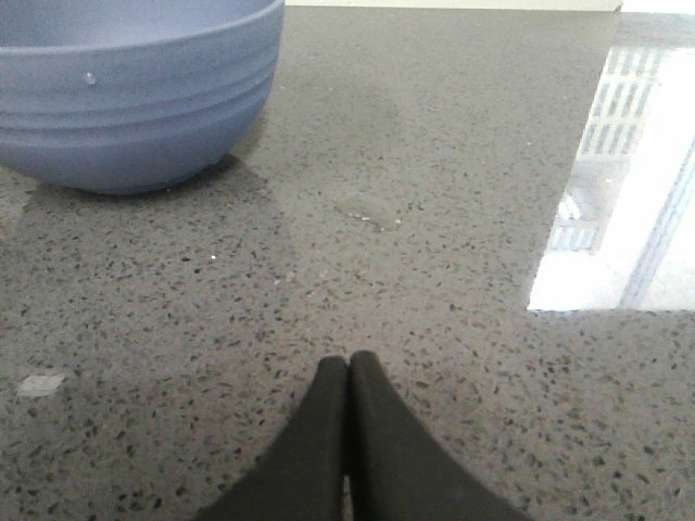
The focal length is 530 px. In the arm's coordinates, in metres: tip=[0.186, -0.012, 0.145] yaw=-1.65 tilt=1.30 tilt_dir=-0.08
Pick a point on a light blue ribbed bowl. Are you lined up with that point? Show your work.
Light blue ribbed bowl: at (126, 94)
Going straight down, the gripper lands at: (355, 470)
Gap right in the picture ≈ -0.072 m
Gap up in the picture ≈ 0.095 m
Picture right, in the arm's axes = (cos(yaw), sin(yaw)) = (cos(-1.65), sin(-1.65)) = (-0.079, -0.997)
Picture up, in the arm's axes = (-sin(yaw), cos(yaw)) = (0.997, -0.079)
Move = gap right * picture right + gap up * picture up = -0.072 * (-0.079, -0.997) + 0.095 * (0.997, -0.079) = (0.100, 0.064) m
New position = tip + move = (0.186, -0.012) + (0.100, 0.064) = (0.286, 0.052) m
Distance to move = sqrt(0.100^2 + 0.064^2) = 0.119 m
Lined up (within 0.02 m)? 0.119 >= 0.02, so no
